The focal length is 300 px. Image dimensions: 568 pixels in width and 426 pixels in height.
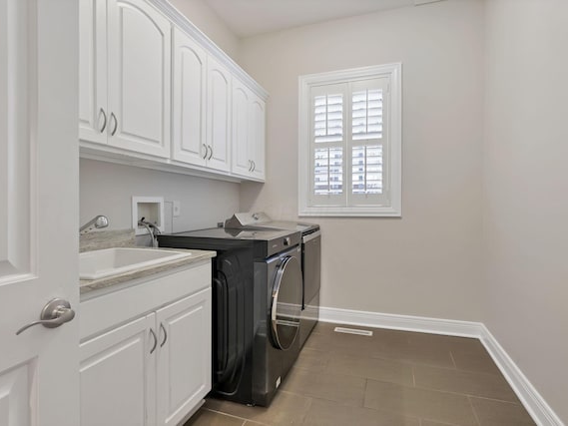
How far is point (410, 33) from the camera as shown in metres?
2.69

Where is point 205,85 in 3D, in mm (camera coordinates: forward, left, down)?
(2032, 524, -852)

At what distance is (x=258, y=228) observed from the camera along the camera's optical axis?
234 cm

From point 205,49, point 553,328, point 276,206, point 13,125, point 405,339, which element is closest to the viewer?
point 13,125

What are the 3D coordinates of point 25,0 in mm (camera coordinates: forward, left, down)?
(636, 534, -440)

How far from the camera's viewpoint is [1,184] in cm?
60

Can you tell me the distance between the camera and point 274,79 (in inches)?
123

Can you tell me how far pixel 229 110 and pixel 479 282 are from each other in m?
2.52

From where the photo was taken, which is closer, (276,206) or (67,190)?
(67,190)

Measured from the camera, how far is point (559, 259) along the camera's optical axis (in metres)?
1.40

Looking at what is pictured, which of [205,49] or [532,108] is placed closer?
[532,108]

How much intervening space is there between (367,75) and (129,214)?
2350mm

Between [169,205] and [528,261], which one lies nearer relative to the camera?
[528,261]

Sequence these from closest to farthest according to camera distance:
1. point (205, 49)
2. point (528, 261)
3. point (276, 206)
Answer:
point (528, 261), point (205, 49), point (276, 206)

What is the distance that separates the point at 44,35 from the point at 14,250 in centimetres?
47

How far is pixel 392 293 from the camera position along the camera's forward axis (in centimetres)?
278

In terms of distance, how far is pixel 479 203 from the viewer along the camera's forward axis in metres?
2.55

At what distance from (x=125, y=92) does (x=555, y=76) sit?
6.75ft

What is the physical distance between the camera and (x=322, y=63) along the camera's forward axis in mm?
2965

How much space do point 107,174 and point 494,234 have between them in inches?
104

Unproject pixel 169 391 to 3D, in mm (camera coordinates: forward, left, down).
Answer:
(1314, 493, 768)

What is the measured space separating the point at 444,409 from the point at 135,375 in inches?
62.7

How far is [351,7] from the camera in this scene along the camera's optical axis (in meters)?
2.72
